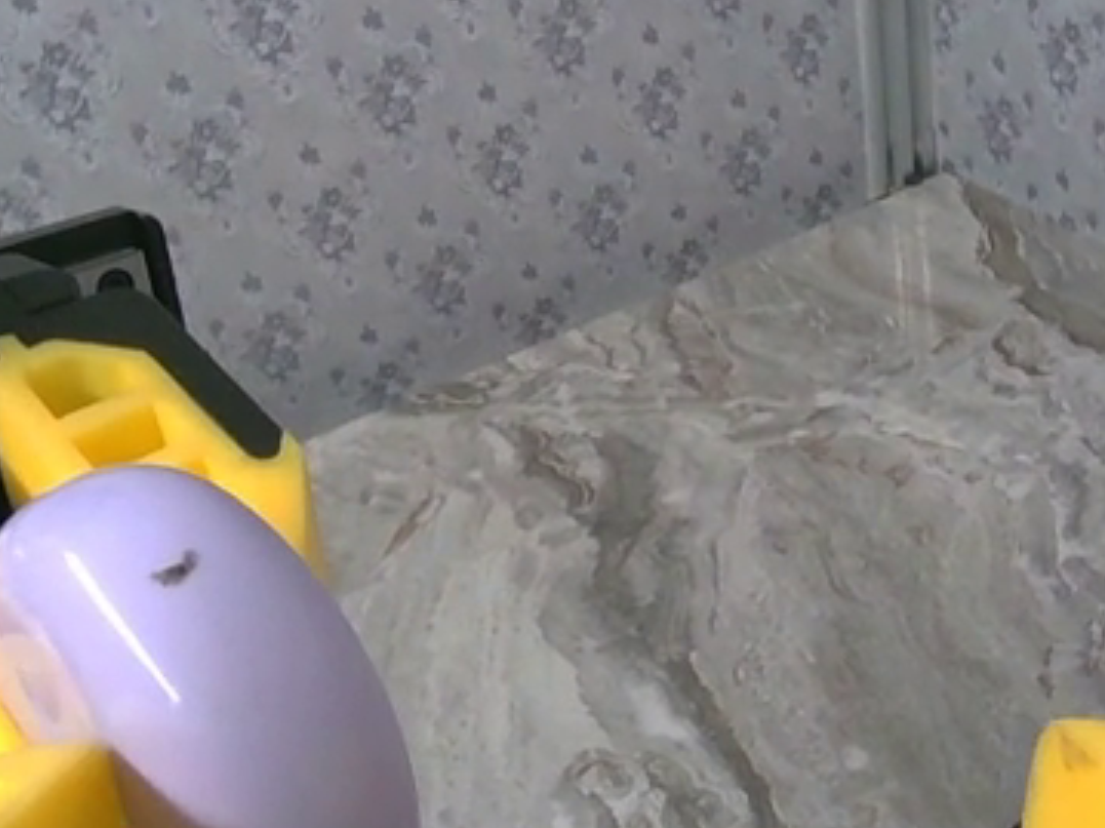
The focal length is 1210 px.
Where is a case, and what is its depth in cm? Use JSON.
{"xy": [204, 734], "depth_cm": 8.8}
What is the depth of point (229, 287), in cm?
72.4
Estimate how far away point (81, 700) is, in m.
0.093
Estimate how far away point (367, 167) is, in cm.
73.0
